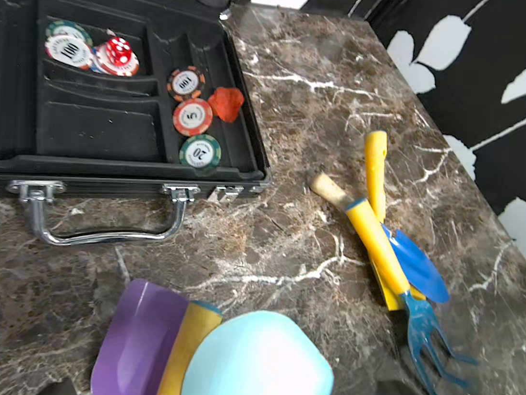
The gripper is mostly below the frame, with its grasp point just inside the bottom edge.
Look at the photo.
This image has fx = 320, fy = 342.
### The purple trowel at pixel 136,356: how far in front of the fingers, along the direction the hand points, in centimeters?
9.4 cm

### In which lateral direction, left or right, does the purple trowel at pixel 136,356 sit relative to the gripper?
Left

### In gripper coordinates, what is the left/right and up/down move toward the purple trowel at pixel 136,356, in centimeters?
Left by 6.1 cm and down by 9.6 cm

